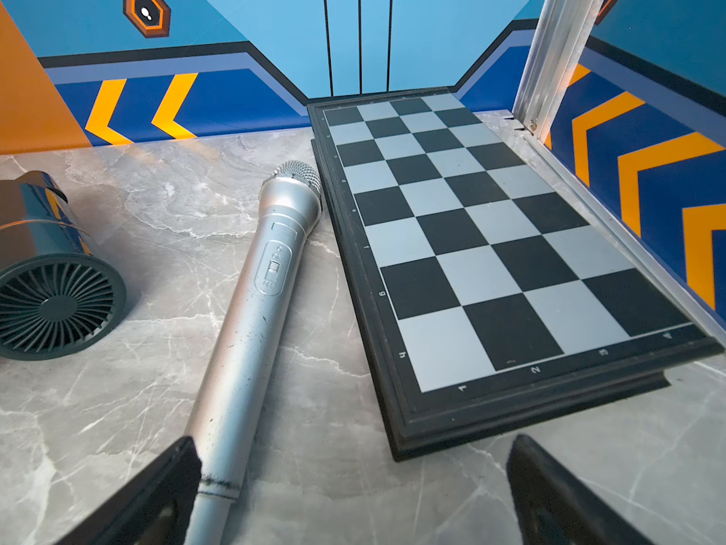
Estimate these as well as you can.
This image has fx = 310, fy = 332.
Question: Gripper's leading side when heading for the microphone, camera view: right or left?
Answer: left

Question: If you kept only the pixel columns with index below width / 2, would the microphone still be visible?
Answer: yes

Question: With 12 o'clock as straight ahead, which is closer to the direction of the chessboard near (486, 252) for a viewer in front of the camera looking back at it: 9 o'clock or 3 o'clock?
Answer: 9 o'clock

